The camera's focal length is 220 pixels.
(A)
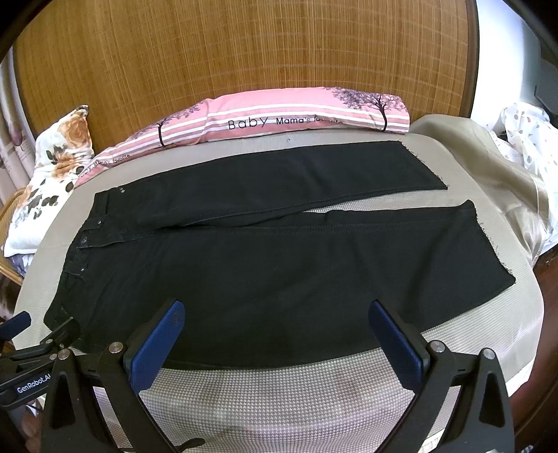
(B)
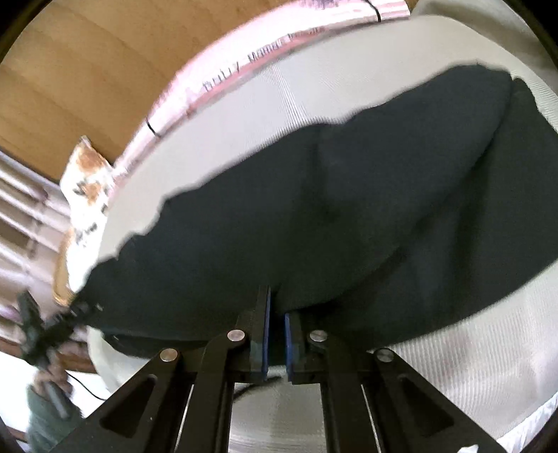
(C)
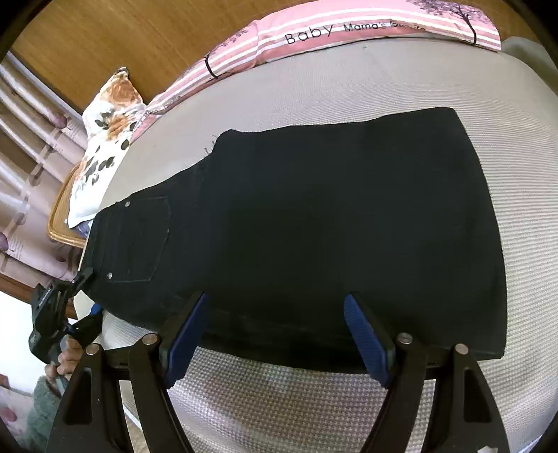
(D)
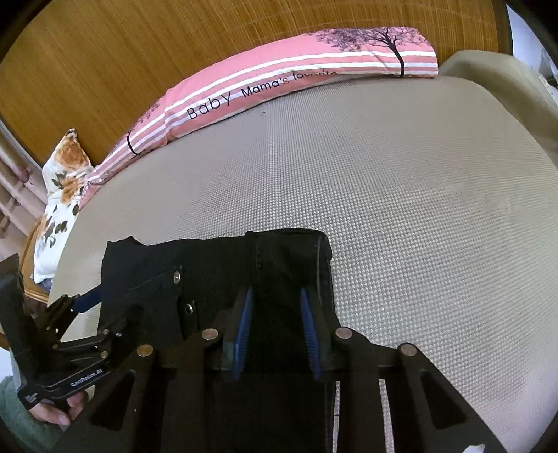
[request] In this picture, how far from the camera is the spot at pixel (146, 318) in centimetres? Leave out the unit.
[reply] 15.1
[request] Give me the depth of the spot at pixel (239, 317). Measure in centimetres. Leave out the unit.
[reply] 8.8
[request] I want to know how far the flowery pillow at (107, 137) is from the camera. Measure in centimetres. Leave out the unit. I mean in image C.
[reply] 63.7
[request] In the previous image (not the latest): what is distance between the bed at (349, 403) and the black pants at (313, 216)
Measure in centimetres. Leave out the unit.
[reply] 13.9
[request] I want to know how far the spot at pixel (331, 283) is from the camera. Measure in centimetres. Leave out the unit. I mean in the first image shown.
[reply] 23.6
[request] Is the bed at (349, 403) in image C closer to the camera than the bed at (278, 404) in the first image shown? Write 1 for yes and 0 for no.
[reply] 1
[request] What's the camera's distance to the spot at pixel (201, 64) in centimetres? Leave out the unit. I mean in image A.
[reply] 50.1
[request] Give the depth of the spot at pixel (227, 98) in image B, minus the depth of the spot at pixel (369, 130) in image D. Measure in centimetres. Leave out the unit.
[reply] 14.5
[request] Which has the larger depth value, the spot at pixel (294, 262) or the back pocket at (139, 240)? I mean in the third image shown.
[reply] back pocket at (139, 240)
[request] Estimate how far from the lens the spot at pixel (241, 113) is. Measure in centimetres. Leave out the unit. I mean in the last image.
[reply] 36.9
